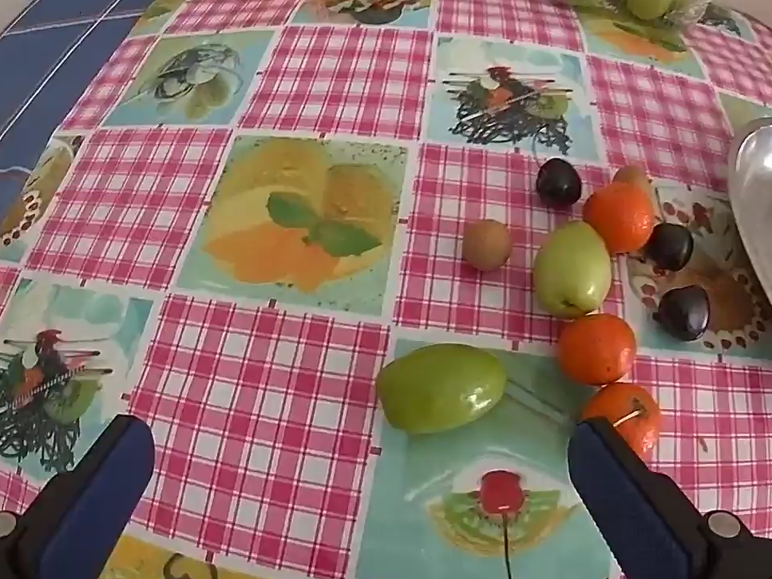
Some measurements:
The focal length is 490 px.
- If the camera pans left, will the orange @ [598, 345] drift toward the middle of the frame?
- no
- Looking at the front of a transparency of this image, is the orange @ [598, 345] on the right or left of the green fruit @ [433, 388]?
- right
